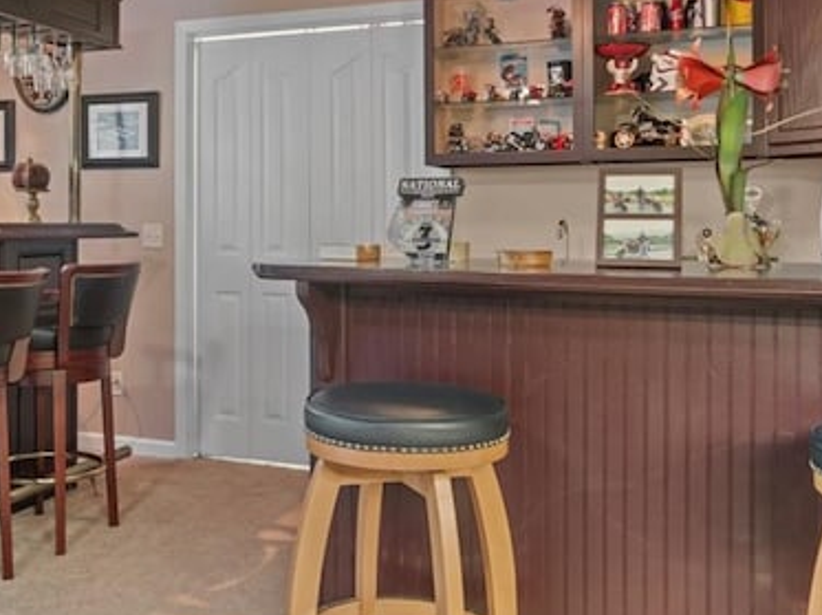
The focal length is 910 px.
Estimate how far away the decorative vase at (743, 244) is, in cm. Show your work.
Edges: (700, 237), (778, 237)
Real size ≈ 17.8 cm
Apparent size = 778 - 700 = 78 px
Depth = focal length × real size / apparent size = 910 × 17.8 / 78 = 207.7 cm
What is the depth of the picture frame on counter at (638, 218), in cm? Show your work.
Edges: (638, 169), (638, 268)
Real size ≈ 23.2 cm
Apparent size = 268 - 169 = 99 px
Depth = focal length × real size / apparent size = 910 × 23.2 / 99 = 213.3 cm
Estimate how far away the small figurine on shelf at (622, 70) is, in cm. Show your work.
Edges: (595, 49), (648, 49)
Real size ≈ 21.6 cm
Apparent size = 648 - 595 = 53 px
Depth = focal length × real size / apparent size = 910 × 21.6 / 53 = 370.9 cm
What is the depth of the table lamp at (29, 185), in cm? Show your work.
Edges: (31, 158), (31, 221)
Real size ≈ 29.3 cm
Apparent size = 221 - 158 = 63 px
Depth = focal length × real size / apparent size = 910 × 29.3 / 63 = 423.2 cm
